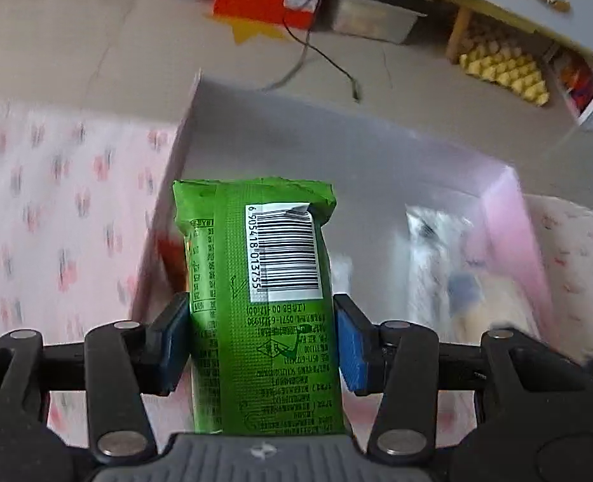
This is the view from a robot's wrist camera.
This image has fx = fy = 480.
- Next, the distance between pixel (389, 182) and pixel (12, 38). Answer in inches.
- 32.6 inches
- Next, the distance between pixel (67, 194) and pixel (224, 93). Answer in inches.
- 4.7 inches
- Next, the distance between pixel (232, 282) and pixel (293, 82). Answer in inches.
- 32.2 inches
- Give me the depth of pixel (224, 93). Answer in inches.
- 11.6 inches
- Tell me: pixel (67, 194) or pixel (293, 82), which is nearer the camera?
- Pixel (67, 194)
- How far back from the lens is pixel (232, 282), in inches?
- 5.1 inches
